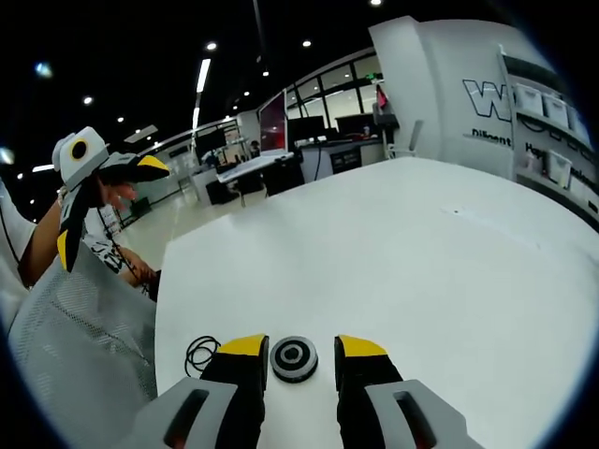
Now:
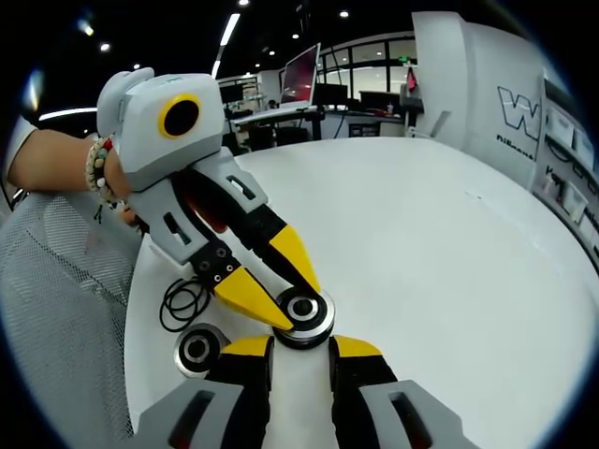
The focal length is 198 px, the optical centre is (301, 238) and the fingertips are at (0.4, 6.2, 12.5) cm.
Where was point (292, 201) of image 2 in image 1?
[284, 254]
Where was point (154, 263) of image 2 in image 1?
[171, 325]
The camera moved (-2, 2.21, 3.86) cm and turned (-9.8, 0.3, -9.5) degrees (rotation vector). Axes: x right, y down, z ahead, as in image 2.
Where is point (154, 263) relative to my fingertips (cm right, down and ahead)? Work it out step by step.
Match in image 1: (171, 325)
Lens distortion: too large to triangulate
Depth by eye ≈ 18.7 cm
Right of the camera ≈ -17.5 cm
Down from the camera ≈ 3.0 cm
From the fingertips = (right, down, depth) - fingertips = (-17.5, 3.0, 18.7) - (0.4, 6.2, 12.5) = (-17.9, -3.2, 6.2) cm
If I closed now, would that point be between the fingertips? no
